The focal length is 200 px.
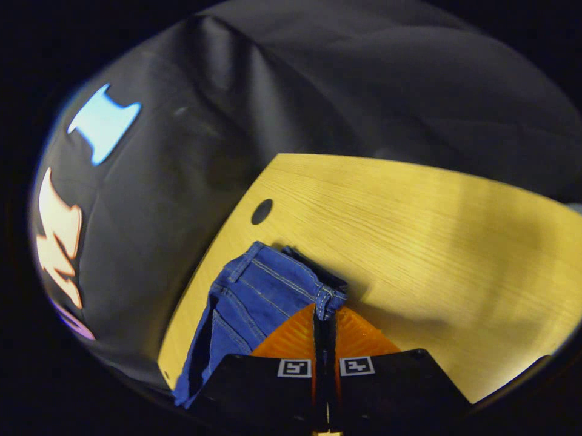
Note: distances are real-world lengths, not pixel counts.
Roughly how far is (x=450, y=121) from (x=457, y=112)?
0.126 feet

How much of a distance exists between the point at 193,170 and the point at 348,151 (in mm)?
446

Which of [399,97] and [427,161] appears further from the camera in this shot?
[427,161]

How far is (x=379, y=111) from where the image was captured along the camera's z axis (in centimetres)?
40.7

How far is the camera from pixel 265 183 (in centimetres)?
43.9

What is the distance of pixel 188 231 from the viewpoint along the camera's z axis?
1.447 feet

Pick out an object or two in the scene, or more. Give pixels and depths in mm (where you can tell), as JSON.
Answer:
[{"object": "black cloth", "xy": [359, 91], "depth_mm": 390}, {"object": "jeans", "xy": [250, 297]}]

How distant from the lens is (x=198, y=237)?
0.461m

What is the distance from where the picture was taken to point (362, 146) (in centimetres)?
52.3

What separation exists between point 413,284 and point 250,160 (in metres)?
0.476

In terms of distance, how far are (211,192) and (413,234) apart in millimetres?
438

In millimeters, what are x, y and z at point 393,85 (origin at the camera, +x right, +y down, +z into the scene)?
(225, -372, 316)

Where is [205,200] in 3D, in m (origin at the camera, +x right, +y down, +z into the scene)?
(-0.212, -0.050, 0.445)

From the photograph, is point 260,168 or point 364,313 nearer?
point 364,313

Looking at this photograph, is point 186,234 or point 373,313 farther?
point 186,234

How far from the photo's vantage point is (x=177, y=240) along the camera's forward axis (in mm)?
428

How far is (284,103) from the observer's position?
46.4 centimetres

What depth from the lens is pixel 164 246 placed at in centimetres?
41.1
